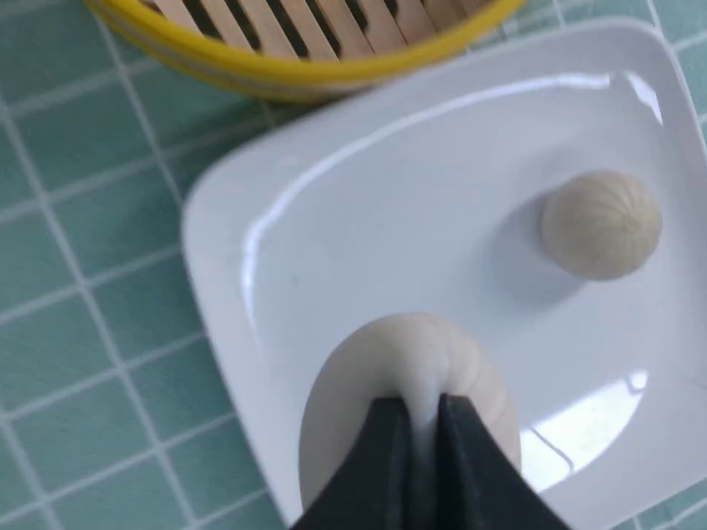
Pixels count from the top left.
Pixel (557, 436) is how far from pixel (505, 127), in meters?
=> About 0.155m, straight-line.
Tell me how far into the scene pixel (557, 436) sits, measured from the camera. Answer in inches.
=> Pixel (557, 436) sits about 12.9in away.
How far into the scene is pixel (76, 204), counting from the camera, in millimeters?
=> Depth: 286mm.
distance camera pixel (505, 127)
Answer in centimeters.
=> It's about 31.6cm away.
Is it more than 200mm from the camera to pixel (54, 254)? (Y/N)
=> Y
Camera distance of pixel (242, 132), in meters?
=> The camera is 0.297m from pixel (242, 132).
